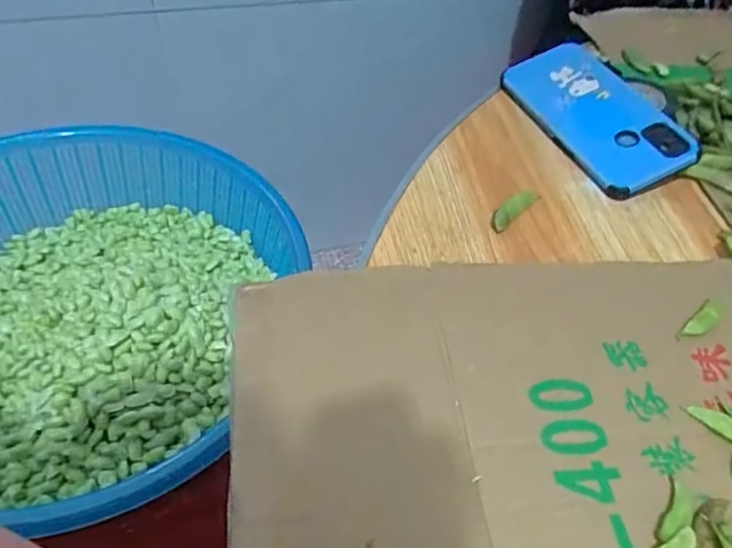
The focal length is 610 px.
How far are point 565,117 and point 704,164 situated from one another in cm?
11.0

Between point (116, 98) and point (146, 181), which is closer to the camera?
point (146, 181)

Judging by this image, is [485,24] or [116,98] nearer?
[116,98]

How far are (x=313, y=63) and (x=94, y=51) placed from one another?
343 millimetres

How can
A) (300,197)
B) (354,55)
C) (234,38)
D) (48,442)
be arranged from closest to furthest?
(48,442) → (234,38) → (354,55) → (300,197)

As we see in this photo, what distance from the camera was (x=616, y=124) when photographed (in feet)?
1.52

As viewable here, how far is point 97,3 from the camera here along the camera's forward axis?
508 millimetres

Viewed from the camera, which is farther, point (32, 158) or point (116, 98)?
point (116, 98)

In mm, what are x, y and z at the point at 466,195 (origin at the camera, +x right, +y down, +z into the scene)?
(71, -56, 431)

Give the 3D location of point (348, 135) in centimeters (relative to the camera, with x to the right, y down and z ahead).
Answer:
(-3.2, -25.5, 111.6)

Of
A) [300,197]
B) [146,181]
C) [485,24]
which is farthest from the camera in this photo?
[300,197]

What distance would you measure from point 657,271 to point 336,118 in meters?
0.76

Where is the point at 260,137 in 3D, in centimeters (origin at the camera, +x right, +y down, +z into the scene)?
(-17.4, -22.6, 100.0)

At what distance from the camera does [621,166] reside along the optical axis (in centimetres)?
44.4

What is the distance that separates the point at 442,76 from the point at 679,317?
34.61 inches

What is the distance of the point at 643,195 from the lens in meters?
0.45

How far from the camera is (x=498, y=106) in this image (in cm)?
50.2

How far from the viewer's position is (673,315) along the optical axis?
14.52 inches

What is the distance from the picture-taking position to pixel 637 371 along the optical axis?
0.34 metres

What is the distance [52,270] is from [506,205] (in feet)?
1.48

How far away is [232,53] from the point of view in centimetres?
76.2

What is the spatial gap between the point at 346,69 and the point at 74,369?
678 millimetres

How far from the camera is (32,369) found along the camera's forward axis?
1.589 feet
